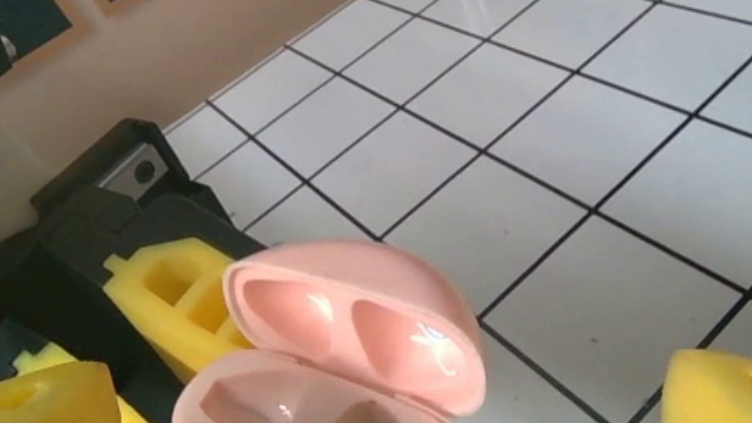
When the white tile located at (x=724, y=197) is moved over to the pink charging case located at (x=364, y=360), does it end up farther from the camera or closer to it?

closer

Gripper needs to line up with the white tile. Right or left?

right

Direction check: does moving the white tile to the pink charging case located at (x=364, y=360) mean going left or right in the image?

left

